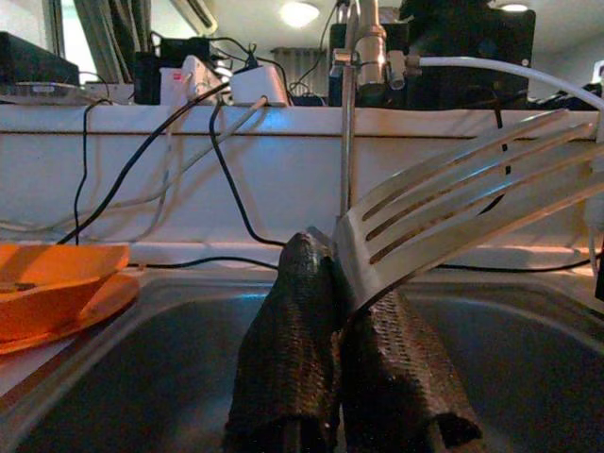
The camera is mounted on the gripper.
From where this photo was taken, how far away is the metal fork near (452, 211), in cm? Estimated at 7.9 cm.
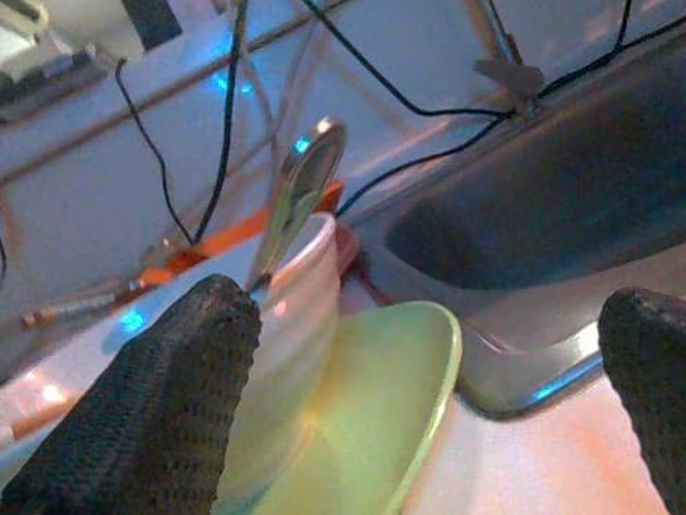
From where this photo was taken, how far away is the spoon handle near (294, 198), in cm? Estimated at 16.6 cm.
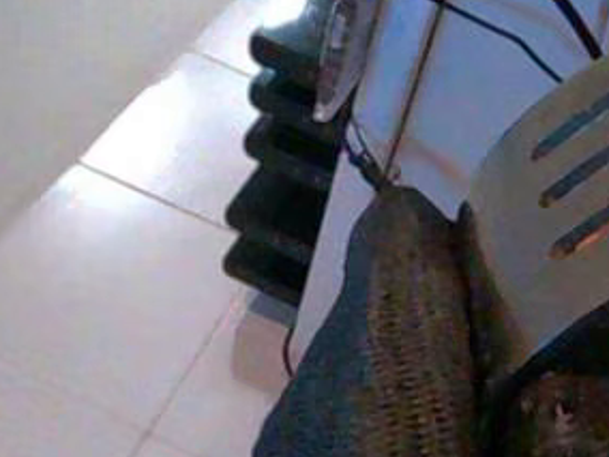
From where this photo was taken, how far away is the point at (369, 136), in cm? Estimated at 65.3 cm.
